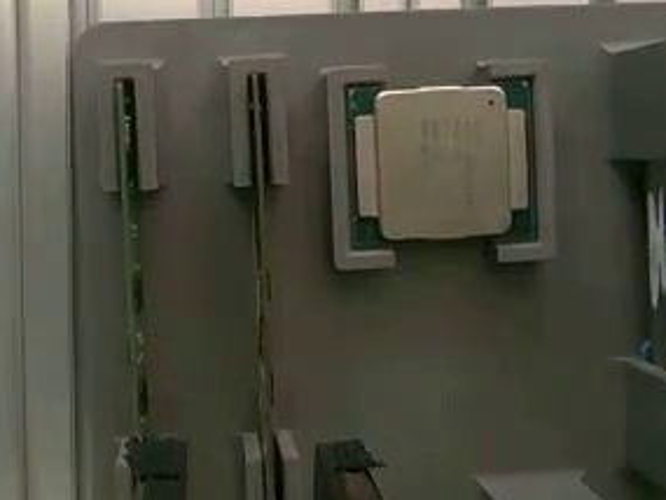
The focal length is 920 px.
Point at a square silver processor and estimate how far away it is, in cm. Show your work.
Location: (440, 134)
Edge pixels: (440, 87), (445, 238)
Apparent span = √((445 − 440)² + (238 − 87)²) = 151 px
True span ≈ 4.3 cm
Depth = focal length × true span / apparent span = 920 × 4.3 / 151 = 26.2 cm
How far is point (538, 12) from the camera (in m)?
0.277
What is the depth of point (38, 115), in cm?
27.9
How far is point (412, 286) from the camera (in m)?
0.275
